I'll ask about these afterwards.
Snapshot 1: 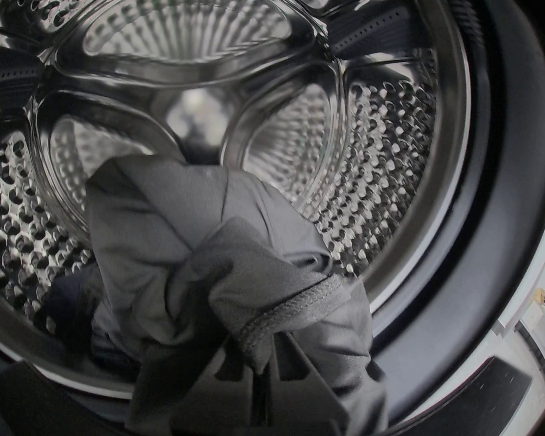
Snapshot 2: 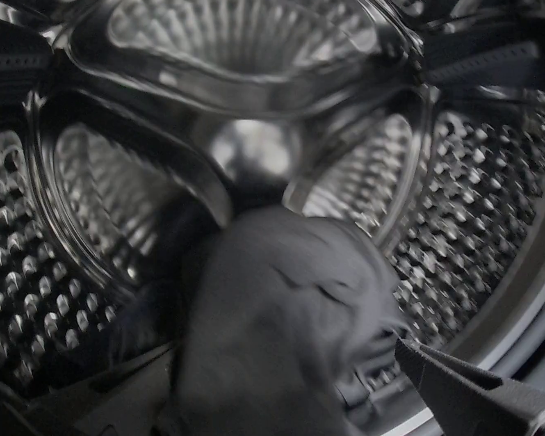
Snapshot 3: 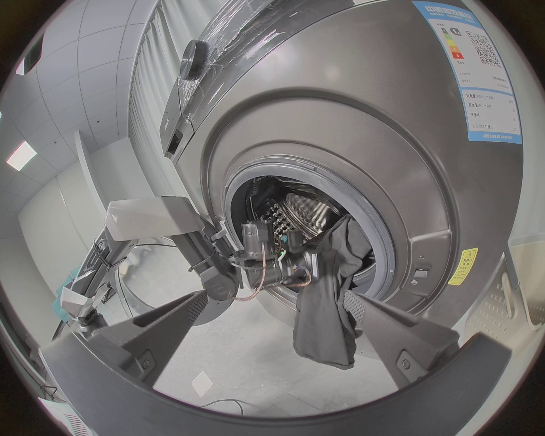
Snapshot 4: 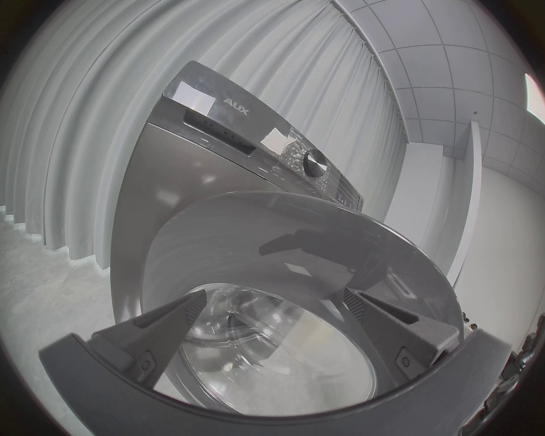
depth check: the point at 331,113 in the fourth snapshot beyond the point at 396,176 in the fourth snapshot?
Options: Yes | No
No
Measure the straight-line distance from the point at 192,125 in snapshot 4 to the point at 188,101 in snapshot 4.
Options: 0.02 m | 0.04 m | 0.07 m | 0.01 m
0.04 m
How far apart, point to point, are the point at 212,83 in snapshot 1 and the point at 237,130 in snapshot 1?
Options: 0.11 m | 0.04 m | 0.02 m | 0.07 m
0.07 m
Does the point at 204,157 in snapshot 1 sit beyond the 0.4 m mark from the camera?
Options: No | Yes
No
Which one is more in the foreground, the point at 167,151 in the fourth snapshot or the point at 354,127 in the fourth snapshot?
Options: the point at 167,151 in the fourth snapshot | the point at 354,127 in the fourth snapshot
the point at 167,151 in the fourth snapshot
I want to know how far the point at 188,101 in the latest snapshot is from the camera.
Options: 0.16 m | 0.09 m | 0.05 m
0.16 m
